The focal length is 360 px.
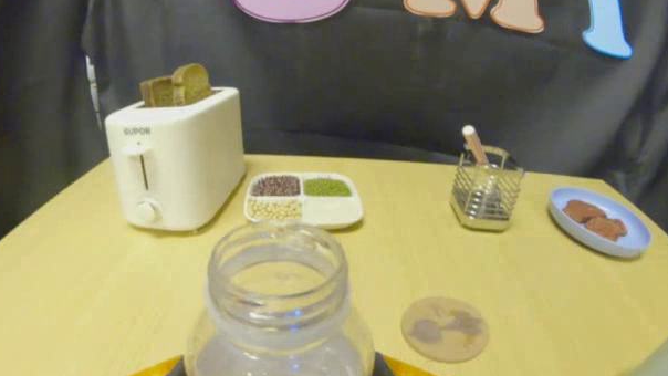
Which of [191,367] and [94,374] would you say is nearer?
[191,367]

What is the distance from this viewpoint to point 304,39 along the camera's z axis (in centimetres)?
67.8

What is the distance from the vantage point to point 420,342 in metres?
0.263

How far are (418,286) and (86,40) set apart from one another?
2.578 feet

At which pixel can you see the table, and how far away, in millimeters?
[54,299], 267 millimeters

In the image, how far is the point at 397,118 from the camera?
0.761 meters

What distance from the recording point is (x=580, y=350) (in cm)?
25.1

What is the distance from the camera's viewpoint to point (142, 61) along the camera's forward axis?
2.161ft

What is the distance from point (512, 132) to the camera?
0.774m

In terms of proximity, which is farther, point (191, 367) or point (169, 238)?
point (169, 238)

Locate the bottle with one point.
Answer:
(280, 365)

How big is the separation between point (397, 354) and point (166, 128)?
315mm

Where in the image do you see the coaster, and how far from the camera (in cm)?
(444, 330), 27.5 cm

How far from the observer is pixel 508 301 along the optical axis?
31.6 cm

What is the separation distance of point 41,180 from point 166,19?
456mm

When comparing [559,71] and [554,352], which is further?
[559,71]

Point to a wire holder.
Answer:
(486, 191)

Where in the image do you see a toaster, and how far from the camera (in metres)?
[176,157], 0.346 metres

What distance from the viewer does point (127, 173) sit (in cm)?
34.1

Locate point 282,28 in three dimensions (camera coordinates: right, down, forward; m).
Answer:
(-0.094, -0.374, 0.666)

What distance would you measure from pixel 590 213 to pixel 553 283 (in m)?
0.255

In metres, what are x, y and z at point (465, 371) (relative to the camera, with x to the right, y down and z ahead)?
(0.107, 0.159, 0.236)

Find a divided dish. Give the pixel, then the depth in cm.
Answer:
(303, 199), 46.4 cm
